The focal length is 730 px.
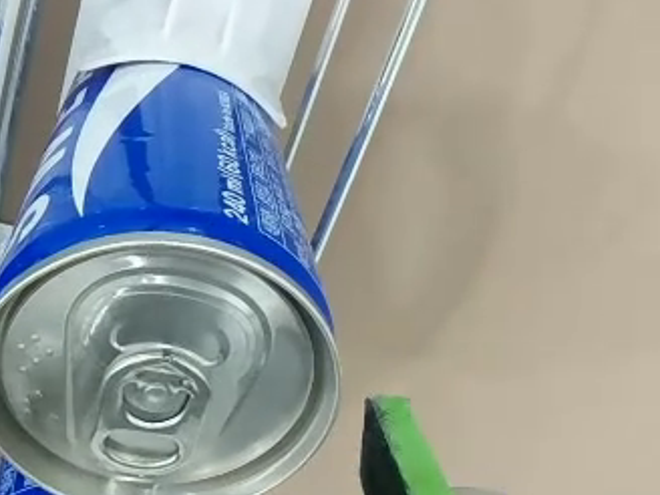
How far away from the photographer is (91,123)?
118 millimetres

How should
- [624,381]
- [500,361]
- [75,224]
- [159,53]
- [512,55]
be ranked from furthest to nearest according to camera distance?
[624,381] > [500,361] > [512,55] > [159,53] > [75,224]

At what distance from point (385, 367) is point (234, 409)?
19.5cm

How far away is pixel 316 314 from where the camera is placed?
0.095m

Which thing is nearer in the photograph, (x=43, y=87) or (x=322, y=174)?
(x=43, y=87)

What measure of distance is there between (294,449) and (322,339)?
0.067ft

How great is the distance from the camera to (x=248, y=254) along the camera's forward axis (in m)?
0.091

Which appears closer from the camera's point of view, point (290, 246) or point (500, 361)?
point (290, 246)

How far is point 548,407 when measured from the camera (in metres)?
0.323

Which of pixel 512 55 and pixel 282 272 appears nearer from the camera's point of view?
pixel 282 272

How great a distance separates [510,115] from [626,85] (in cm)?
4.8

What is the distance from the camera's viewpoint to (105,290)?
0.291ft

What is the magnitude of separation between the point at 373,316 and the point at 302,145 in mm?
76

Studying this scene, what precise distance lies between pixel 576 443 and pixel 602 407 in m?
0.024

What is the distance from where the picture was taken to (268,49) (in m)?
0.212

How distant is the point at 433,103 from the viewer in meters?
0.236

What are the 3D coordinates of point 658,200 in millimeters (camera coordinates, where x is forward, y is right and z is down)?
(275, 133, -18)

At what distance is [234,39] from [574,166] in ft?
0.495

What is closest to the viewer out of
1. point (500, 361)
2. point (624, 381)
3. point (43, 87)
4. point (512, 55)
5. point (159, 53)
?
point (159, 53)

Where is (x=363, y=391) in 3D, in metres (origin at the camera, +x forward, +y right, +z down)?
(0.296, 0.014, 0.058)

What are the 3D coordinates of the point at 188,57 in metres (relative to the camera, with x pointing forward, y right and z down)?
(0.144, -0.028, -0.039)

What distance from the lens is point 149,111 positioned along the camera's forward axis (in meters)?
0.119

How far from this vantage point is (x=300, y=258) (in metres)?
0.100
